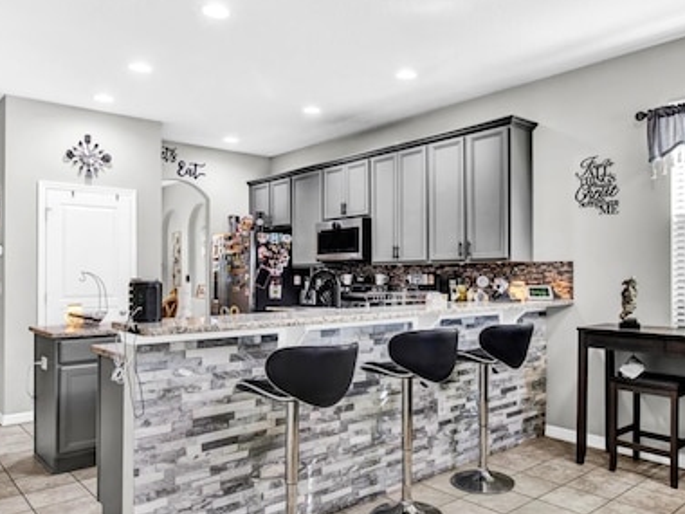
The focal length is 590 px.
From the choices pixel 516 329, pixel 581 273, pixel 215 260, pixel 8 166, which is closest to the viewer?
pixel 516 329

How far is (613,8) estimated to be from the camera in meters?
3.38

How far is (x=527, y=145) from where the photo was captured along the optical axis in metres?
4.60

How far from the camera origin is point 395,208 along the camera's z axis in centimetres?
546

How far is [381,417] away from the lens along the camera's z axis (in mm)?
3387

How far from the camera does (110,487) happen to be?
2.85 m

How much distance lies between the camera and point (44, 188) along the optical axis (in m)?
5.36

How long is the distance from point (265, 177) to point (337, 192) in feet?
4.89

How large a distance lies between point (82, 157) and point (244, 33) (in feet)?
8.13

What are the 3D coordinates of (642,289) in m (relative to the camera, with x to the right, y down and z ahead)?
(2.05, 0.22, 3.92)

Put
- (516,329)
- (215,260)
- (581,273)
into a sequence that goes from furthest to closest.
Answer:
(215,260)
(581,273)
(516,329)

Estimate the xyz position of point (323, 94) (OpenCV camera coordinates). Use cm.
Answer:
(-15, -139, 513)

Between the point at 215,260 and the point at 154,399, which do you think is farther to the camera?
the point at 215,260

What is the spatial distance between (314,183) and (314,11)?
9.91ft

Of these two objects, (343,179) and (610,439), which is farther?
(343,179)

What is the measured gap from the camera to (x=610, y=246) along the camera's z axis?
4.11 meters

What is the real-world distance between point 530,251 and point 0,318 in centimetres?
453

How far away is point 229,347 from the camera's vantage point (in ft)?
8.93

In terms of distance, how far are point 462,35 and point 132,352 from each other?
2.80m

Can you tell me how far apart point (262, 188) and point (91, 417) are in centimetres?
392

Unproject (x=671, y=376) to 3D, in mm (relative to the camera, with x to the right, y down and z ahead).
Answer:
(2112, 763, 3666)

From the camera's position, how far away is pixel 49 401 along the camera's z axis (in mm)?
3915
